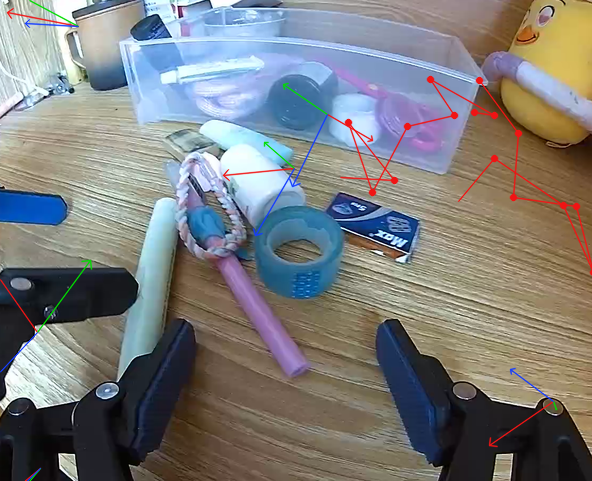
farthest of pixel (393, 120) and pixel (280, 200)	Pixel (393, 120).
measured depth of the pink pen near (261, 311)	0.123 m.
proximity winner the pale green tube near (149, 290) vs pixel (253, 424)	Pixel (253, 424).
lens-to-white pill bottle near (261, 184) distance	0.149 m.
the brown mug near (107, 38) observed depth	0.272 m.
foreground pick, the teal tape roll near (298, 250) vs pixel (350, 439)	Pixel (350, 439).
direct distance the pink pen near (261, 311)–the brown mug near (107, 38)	0.356 m.
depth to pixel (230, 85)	0.207 m.
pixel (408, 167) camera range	0.209 m.
